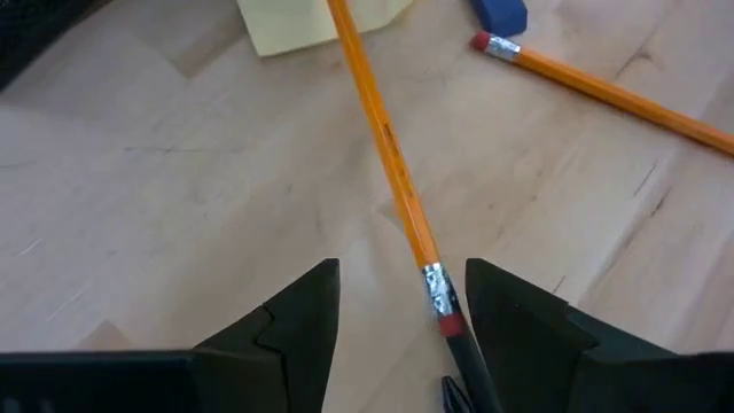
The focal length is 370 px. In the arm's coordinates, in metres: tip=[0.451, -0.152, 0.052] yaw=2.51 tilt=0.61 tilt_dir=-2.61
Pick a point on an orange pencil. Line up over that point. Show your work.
Orange pencil: pixel (487, 44)
Spot straight below the gripper: (373, 277)
Offset right in the image ≈ 0.051 m
Offset up in the image ≈ 0.103 m
Image right, in the arm's axes = (cos(yaw), sin(yaw)) = (cos(2.51), sin(2.51)) = (-0.807, 0.590)
Image up, in the arm's axes = (-sin(yaw), cos(yaw)) = (-0.590, -0.807)
Move = offset right · image right + offset up · image up = 0.051 · (-0.807, 0.590) + 0.103 · (-0.590, -0.807) = (-0.102, -0.053) m
Target = tip + move = (0.451, -0.152) + (-0.102, -0.053) = (0.349, -0.205) m
Length of the move = √((-0.102)² + (-0.053)²) = 0.115 m
Already lined up (within 0.02 m)? 0.115 ≥ 0.02, so no
